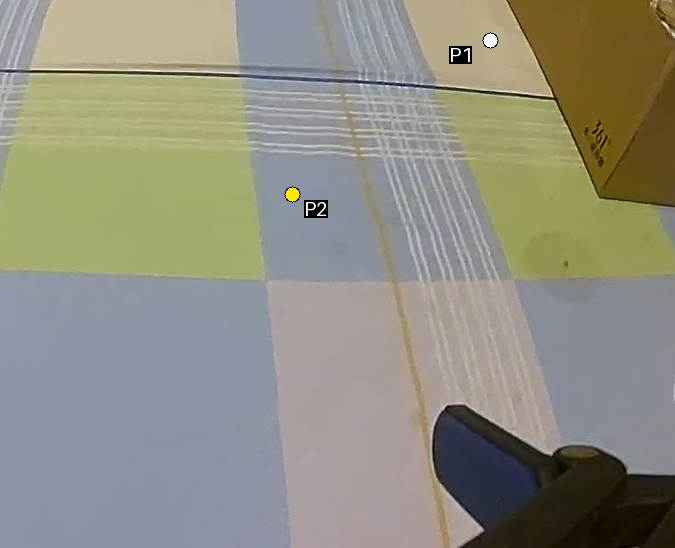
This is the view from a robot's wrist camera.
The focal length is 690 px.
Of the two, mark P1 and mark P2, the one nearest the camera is mark P2.
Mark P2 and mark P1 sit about 27 centimetres from each other.
